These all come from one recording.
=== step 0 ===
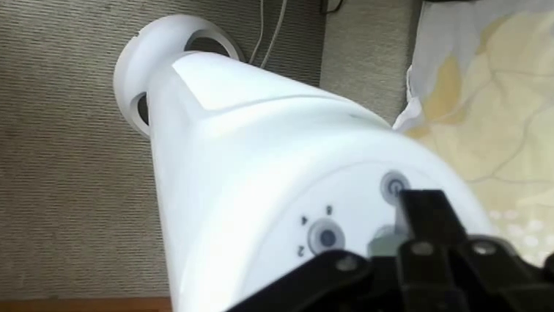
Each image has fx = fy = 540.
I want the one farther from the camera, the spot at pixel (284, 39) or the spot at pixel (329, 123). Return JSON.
{"answer": "spot at pixel (284, 39)"}
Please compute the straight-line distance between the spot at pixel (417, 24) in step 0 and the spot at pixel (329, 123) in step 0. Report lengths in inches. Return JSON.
{"answer_in": 21.3}
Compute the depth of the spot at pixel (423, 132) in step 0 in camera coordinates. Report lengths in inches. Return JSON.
{"answer_in": 24.9}
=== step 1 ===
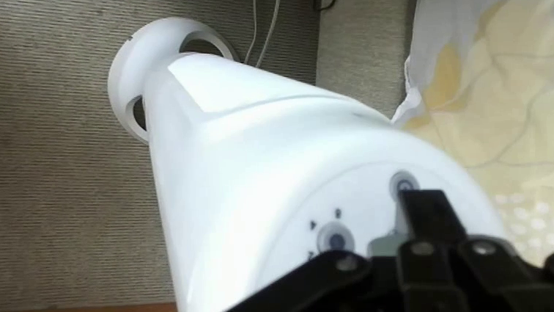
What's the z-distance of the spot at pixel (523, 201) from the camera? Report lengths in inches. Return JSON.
{"answer_in": 20.8}
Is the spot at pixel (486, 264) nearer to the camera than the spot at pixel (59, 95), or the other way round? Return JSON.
{"answer": "spot at pixel (486, 264)"}
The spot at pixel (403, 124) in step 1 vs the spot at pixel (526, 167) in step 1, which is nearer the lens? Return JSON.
{"answer": "spot at pixel (526, 167) in step 1"}
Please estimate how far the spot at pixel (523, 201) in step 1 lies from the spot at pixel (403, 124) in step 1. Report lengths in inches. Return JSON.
{"answer_in": 7.4}
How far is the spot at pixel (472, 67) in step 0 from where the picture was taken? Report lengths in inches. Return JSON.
{"answer_in": 22.9}
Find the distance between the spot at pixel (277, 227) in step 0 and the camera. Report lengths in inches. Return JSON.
{"answer_in": 6.4}
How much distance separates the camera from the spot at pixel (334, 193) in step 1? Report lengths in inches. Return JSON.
{"answer_in": 6.9}
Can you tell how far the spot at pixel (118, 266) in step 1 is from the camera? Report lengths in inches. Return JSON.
{"answer_in": 43.3}
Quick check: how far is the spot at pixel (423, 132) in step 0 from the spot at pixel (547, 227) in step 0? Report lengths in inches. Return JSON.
{"answer_in": 7.0}
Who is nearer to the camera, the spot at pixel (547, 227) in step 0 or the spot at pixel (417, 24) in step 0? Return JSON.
{"answer": "spot at pixel (547, 227) in step 0"}
